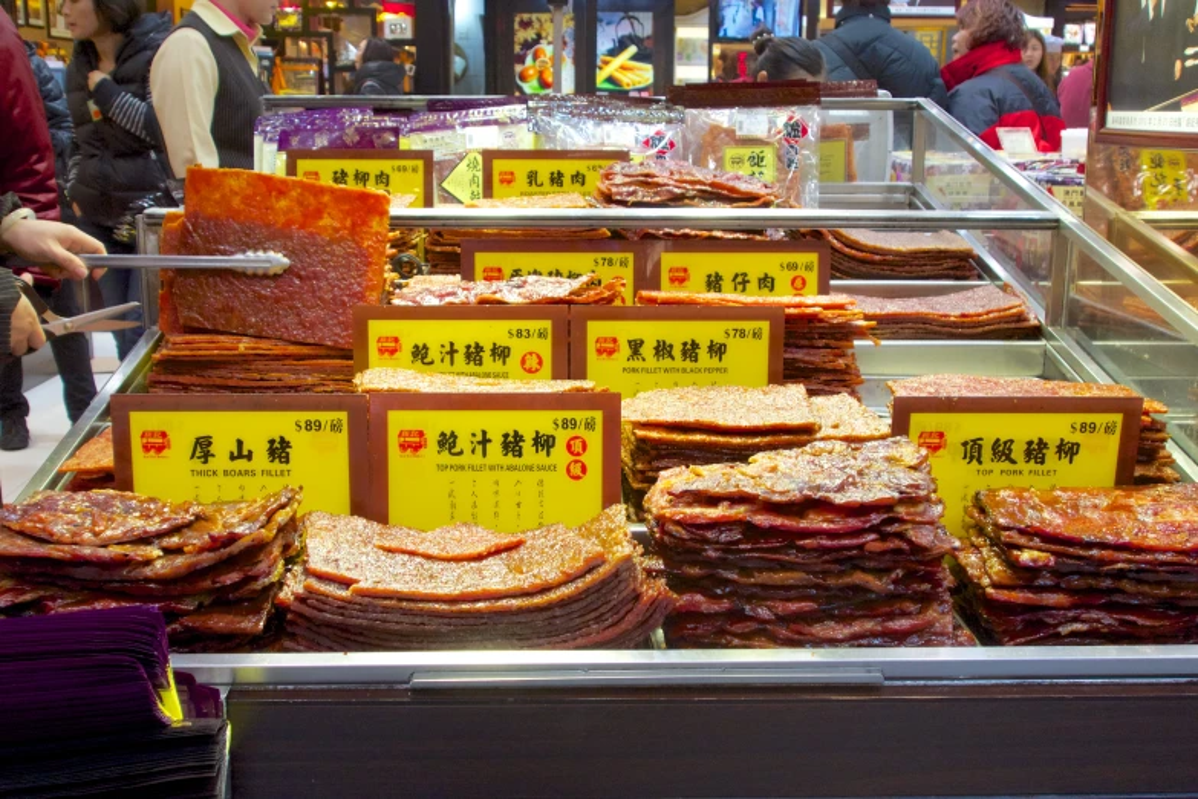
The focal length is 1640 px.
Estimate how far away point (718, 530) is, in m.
1.033
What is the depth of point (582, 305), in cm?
124.7
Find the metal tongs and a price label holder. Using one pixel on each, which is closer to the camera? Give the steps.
Metal tongs: at (195, 262), depth ≈ 127.3 cm
Price label holder: at (242, 449), depth ≈ 111.2 cm
Depths: 111.2 < 127.3
Closer: price label holder
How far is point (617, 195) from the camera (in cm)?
152.8
